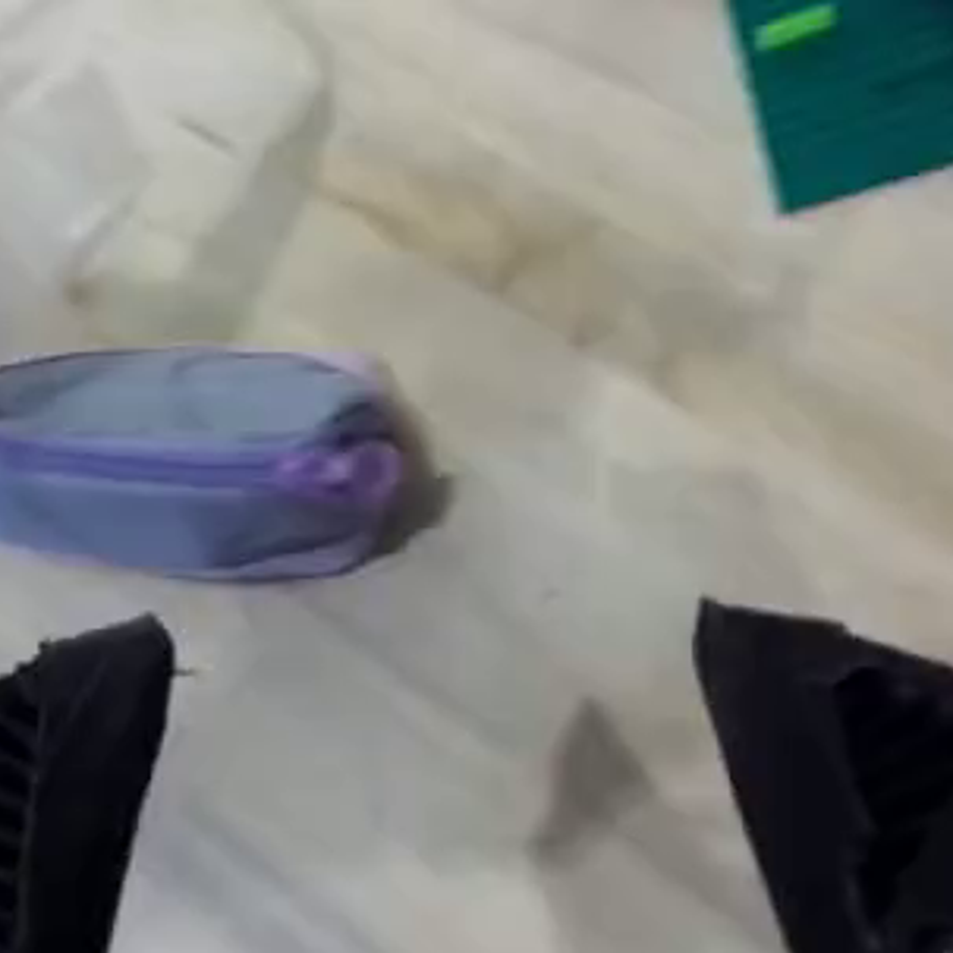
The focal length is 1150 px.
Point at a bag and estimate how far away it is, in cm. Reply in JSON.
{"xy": [174, 460], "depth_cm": 36.6}
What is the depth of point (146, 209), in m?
0.484
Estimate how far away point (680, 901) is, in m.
0.384
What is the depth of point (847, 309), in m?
0.395
